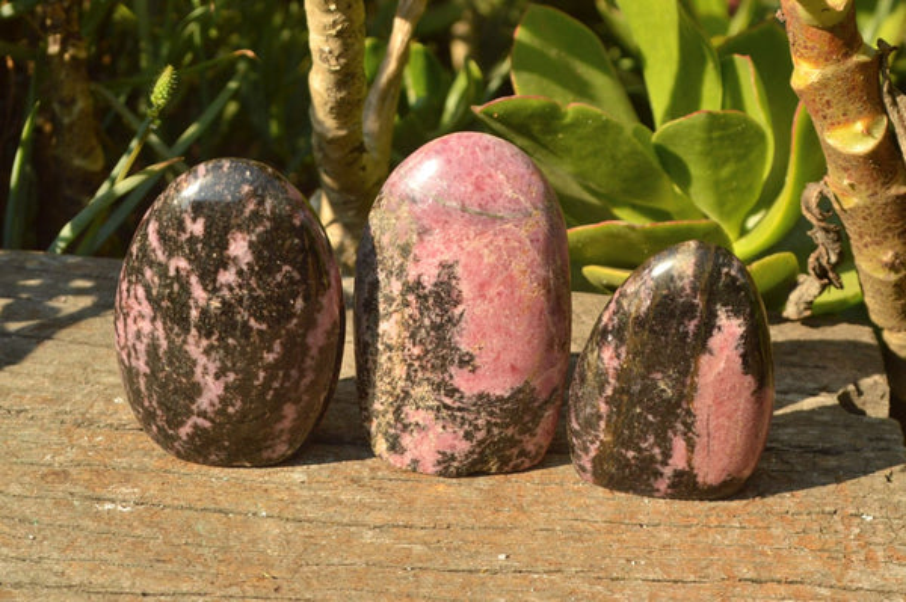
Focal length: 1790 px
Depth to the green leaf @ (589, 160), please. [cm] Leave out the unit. 69.7
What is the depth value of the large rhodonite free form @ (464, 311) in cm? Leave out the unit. 57.5
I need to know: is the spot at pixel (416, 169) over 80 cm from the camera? no
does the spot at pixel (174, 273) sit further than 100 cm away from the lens no
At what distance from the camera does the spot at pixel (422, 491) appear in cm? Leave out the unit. 59.1
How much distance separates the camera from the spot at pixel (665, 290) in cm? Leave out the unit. 56.2
